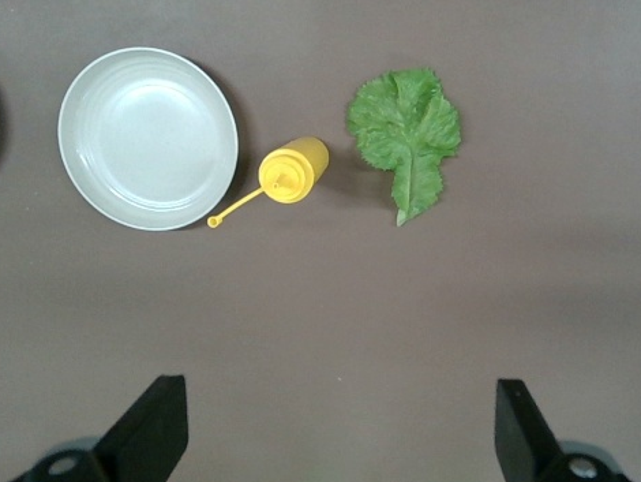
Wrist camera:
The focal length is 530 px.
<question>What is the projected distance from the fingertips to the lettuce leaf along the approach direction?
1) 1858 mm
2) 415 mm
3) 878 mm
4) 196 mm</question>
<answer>2</answer>
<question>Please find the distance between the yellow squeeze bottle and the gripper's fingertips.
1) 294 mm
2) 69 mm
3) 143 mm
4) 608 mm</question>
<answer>1</answer>
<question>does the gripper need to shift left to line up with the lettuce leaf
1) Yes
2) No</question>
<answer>2</answer>
